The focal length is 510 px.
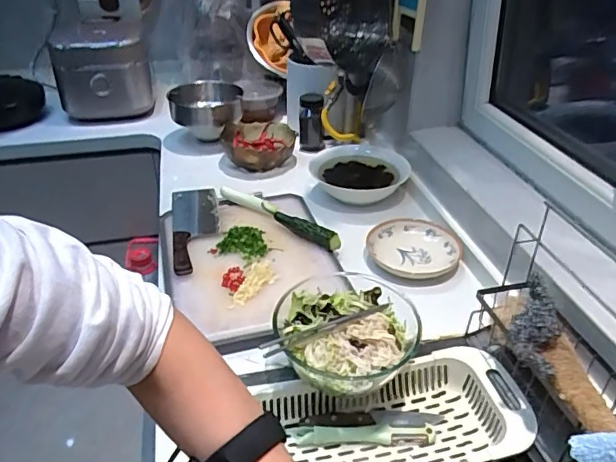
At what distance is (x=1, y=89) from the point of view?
68.77 inches

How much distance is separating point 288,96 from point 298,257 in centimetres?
77.0

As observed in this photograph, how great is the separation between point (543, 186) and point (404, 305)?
0.445 metres

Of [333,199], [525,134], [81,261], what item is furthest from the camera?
[333,199]

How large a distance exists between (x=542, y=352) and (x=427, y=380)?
0.665 ft

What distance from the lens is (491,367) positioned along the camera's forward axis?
0.779 m

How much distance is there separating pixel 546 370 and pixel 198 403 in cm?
45.4

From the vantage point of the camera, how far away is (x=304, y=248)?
1.006 m

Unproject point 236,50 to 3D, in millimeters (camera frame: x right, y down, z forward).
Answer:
(-223, -567, 1609)

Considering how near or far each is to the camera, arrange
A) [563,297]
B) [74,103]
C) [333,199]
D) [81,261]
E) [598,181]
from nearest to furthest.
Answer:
1. [81,261]
2. [563,297]
3. [598,181]
4. [333,199]
5. [74,103]

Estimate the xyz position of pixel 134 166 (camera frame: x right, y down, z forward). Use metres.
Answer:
(-0.542, -0.201, 1.605)

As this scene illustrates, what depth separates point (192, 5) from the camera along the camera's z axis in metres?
1.622

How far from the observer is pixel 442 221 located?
109.4 cm

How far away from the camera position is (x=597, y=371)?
679 millimetres

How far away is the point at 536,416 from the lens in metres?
0.698

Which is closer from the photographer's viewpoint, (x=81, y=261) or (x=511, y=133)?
(x=81, y=261)

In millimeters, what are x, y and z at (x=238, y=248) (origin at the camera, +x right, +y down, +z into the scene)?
(-135, 34, 1001)

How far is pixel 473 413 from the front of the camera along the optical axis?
775mm

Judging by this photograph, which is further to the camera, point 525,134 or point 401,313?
point 525,134

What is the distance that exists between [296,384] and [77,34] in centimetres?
150.8

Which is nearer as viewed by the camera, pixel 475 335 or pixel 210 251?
pixel 475 335

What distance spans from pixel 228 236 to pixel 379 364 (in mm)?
444

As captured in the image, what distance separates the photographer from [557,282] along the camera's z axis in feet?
2.542
